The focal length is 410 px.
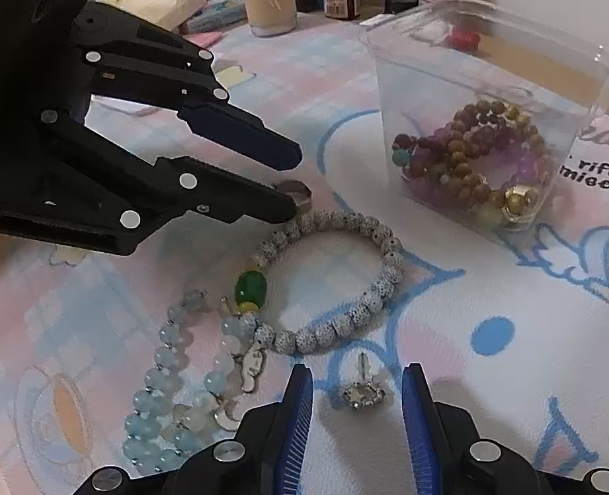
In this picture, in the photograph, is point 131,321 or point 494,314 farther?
point 131,321

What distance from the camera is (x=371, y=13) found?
0.38 meters

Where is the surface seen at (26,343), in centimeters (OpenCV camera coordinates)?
(-13.6, 4.2, 16.0)

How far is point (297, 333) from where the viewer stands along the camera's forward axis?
5.64 inches

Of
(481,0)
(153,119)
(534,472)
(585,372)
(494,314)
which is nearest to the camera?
(534,472)

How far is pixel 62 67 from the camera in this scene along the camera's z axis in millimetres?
133

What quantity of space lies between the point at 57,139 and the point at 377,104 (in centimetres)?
18.3

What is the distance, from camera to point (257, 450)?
75mm

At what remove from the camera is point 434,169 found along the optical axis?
0.16 m

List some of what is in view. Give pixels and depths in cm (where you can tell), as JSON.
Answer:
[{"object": "small silver earring", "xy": [362, 391], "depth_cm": 12.8}, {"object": "green bead", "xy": [250, 288], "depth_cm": 15.3}, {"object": "clear plastic box", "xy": [490, 77]}, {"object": "pale blue bead bracelet", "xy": [179, 394]}]

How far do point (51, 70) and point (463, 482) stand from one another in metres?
0.19

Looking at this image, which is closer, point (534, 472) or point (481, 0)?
point (534, 472)

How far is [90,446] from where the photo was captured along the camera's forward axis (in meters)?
0.13

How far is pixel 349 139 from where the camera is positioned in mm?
217

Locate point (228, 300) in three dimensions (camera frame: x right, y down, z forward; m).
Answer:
(-0.030, 0.020, 0.159)

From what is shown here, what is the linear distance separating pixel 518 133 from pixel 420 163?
0.05 metres

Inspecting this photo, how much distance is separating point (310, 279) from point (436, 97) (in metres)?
0.09

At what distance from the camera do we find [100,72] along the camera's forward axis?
0.15 metres
